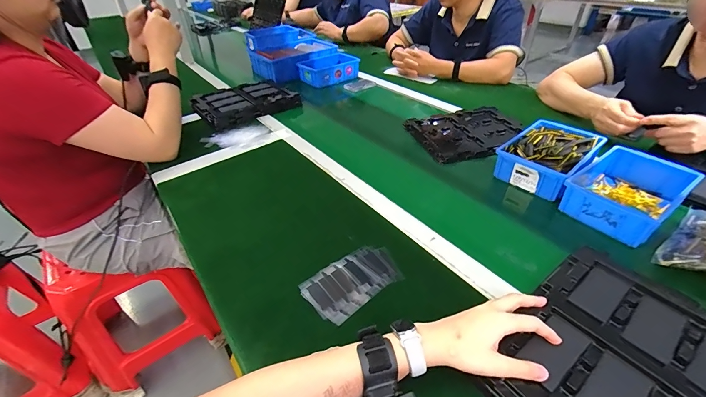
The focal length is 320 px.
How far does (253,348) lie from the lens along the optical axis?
398 millimetres

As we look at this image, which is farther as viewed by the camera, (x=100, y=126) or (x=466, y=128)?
(x=466, y=128)

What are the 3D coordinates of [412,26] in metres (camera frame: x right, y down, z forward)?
(0.265, -0.762, 1.421)

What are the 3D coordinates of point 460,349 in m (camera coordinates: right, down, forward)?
(0.110, 0.155, 0.328)

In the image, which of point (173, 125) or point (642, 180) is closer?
point (642, 180)

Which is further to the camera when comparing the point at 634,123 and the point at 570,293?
the point at 634,123

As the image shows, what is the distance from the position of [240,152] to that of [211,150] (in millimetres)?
71

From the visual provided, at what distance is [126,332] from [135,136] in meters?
1.06

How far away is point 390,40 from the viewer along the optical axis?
1.40 metres

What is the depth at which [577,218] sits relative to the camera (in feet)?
1.81

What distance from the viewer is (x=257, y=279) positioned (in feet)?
1.66

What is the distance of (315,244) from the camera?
537 mm

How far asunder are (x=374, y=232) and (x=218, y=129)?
0.59 meters

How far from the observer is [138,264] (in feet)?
2.69

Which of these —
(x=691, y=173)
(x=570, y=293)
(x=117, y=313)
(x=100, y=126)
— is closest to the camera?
(x=570, y=293)

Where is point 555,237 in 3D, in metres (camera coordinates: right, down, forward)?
(0.382, 0.074, 0.604)

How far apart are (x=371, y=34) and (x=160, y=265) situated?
53.76 inches

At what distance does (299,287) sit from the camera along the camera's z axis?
0.47 meters

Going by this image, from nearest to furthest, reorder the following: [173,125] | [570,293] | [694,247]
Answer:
[570,293] < [694,247] < [173,125]

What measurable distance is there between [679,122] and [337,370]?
81.1 cm

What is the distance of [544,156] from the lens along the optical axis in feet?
2.03

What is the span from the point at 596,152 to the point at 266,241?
655 millimetres

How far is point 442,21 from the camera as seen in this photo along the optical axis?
1.30 m
